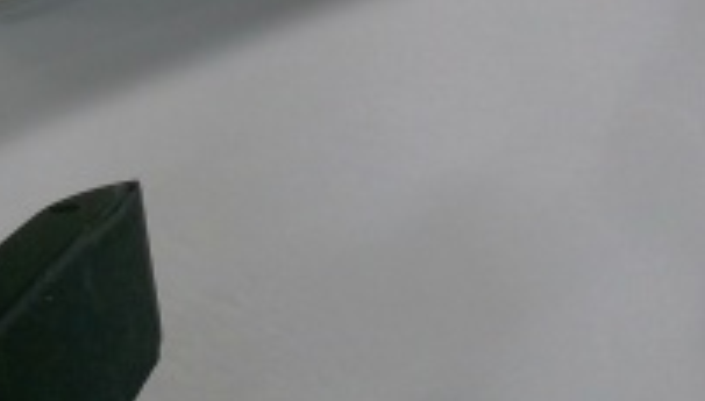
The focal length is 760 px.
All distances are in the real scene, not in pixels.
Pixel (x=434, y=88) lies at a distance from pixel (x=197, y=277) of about 9.0 centimeters.
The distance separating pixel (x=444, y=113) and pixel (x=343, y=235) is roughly 5.1 centimeters.
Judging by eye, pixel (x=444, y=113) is 22.6 centimeters from the camera.
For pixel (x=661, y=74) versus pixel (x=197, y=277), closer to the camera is pixel (x=197, y=277).
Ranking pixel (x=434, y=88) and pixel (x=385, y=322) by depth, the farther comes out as pixel (x=434, y=88).
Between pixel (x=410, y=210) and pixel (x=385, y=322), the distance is 3.4 centimeters.
